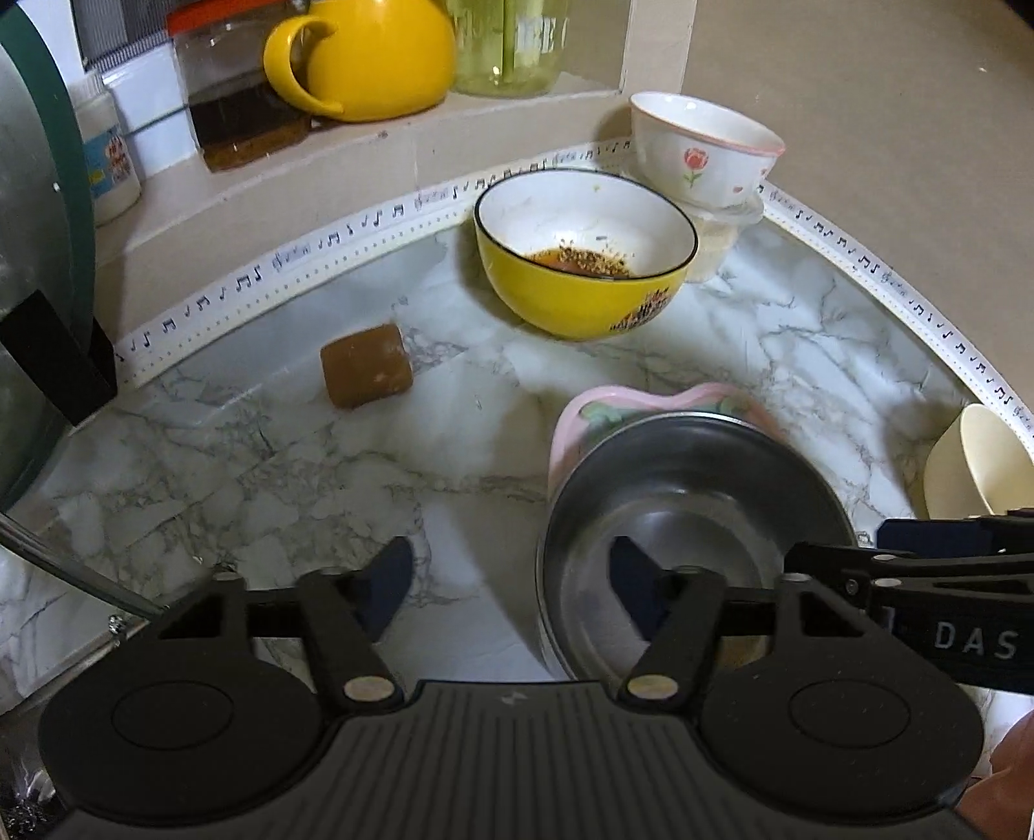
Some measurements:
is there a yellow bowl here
yes

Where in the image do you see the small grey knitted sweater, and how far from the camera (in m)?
I can't spot any small grey knitted sweater.

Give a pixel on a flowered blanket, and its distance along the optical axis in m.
I don't see any flowered blanket in this image.

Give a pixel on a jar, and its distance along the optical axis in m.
(238, 97), 0.17 meters

